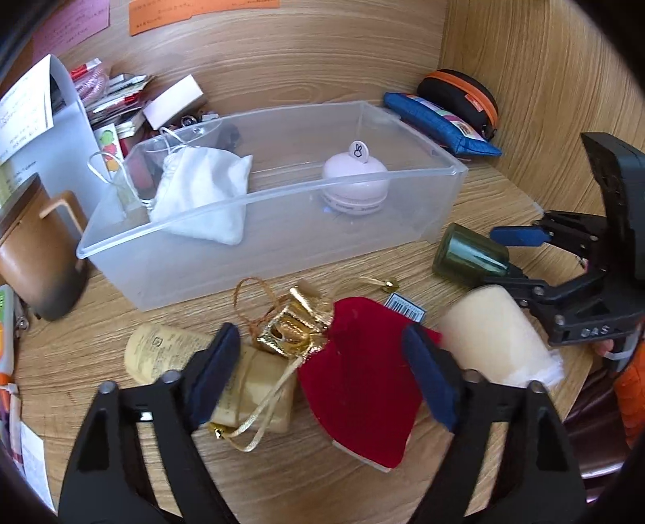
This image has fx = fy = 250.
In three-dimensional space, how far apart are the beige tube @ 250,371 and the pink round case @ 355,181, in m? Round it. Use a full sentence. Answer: As the crow flies, the beige tube @ 250,371 to the pink round case @ 355,181 is 0.11 meters.
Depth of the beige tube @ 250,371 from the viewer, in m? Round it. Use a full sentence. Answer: The distance from the camera to the beige tube @ 250,371 is 0.11 meters.
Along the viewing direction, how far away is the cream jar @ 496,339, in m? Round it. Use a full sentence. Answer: From the lens, the cream jar @ 496,339 is about 0.09 meters away.
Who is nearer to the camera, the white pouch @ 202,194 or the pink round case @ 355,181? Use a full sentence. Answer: The nearer to the camera, of the white pouch @ 202,194 and the pink round case @ 355,181, is the pink round case.
